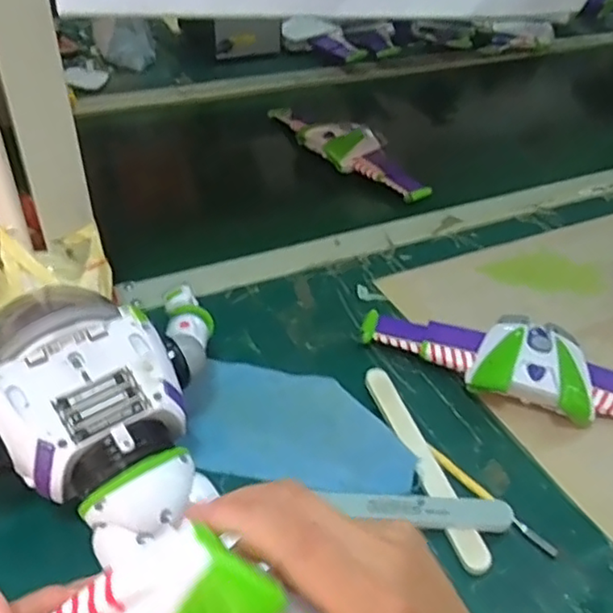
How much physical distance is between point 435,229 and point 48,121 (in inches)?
17.22

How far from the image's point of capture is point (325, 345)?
0.572 metres

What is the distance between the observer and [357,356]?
21.98 inches

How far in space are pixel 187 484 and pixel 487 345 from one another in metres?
0.279

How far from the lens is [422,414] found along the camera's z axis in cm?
52.2

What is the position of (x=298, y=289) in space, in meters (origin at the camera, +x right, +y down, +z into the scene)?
(-0.008, -0.016, 0.630)

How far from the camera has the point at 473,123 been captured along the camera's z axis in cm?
117.0

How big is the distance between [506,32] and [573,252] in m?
0.640

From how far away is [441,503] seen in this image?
44.0 cm

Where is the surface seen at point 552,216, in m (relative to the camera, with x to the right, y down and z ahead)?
(0.300, -0.110, 0.778)

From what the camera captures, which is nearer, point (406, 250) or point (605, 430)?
point (605, 430)

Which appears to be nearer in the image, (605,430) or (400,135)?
(605,430)

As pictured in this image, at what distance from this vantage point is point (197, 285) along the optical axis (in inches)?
25.93

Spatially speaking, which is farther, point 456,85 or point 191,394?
point 456,85

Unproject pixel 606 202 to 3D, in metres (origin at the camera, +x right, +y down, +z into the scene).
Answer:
(0.381, -0.133, 0.812)

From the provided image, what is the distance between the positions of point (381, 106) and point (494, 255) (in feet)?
2.112

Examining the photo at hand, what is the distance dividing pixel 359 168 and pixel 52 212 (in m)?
0.418

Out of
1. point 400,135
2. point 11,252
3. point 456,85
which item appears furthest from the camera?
point 400,135

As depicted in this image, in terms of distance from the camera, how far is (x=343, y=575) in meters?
0.206

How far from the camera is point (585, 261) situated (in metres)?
0.701

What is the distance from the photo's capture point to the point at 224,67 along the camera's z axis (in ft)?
3.581

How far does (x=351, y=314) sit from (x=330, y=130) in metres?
0.328

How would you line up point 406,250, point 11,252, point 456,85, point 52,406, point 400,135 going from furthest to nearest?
point 400,135 → point 456,85 → point 406,250 → point 11,252 → point 52,406
